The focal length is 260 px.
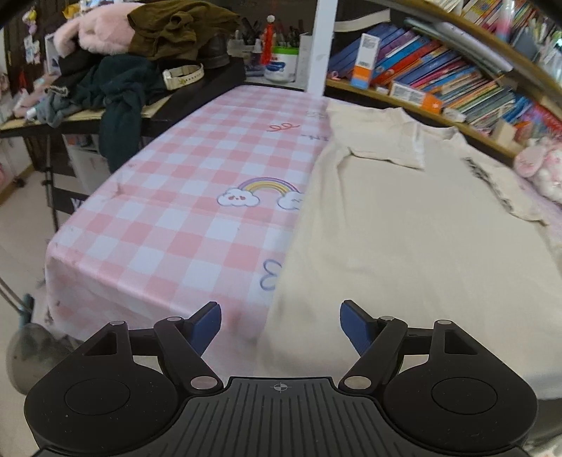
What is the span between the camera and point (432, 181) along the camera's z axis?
1.147ft

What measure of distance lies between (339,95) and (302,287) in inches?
23.89

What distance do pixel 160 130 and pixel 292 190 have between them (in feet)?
0.92

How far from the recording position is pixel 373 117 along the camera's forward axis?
50.2cm

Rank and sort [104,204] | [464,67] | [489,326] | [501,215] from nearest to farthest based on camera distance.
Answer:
[489,326] → [104,204] → [501,215] → [464,67]

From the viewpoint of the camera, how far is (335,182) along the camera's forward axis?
292 mm

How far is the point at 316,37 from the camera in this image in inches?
18.13

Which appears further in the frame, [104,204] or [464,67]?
[464,67]

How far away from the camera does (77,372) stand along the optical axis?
0.05 metres

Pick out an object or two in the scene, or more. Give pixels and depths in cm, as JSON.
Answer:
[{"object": "pink checked tablecloth", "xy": [183, 218], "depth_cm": 23.8}]

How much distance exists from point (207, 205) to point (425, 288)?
225 mm

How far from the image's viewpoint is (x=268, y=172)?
0.30 metres

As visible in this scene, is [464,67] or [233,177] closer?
[233,177]

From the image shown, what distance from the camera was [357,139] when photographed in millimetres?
400

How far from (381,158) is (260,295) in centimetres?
29.2

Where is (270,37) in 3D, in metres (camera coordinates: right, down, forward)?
(-0.027, -0.506, 0.500)

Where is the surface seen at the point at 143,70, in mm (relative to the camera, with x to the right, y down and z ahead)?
(-269, -333, 374)

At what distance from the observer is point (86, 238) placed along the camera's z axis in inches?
8.02
